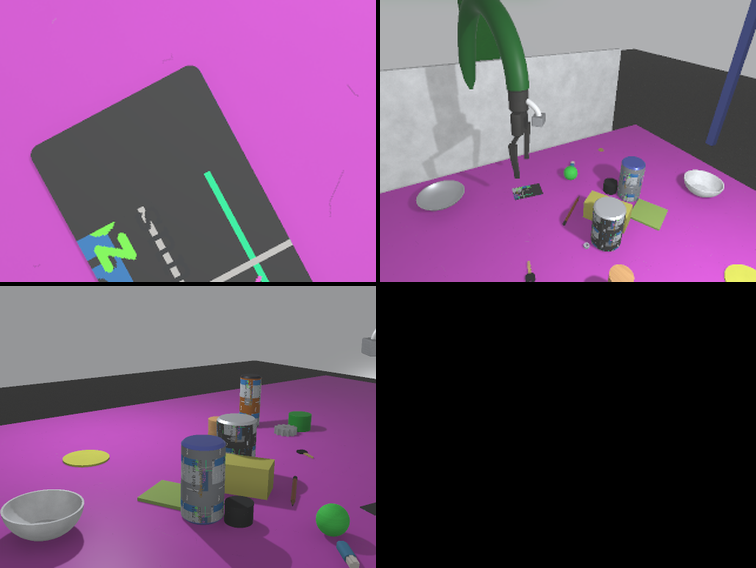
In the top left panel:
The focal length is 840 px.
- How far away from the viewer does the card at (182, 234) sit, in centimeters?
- approximately 24.3 cm
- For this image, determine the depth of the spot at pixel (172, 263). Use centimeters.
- approximately 24.4 cm
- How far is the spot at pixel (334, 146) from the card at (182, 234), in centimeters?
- approximately 5.0 cm
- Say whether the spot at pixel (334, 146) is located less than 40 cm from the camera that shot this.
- yes
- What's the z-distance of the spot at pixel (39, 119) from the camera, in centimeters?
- approximately 24.4 cm
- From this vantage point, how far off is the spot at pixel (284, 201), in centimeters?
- approximately 24.1 cm
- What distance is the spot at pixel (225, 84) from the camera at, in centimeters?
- approximately 23.9 cm
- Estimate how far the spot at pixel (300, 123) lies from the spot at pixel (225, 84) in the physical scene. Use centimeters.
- approximately 2.4 cm
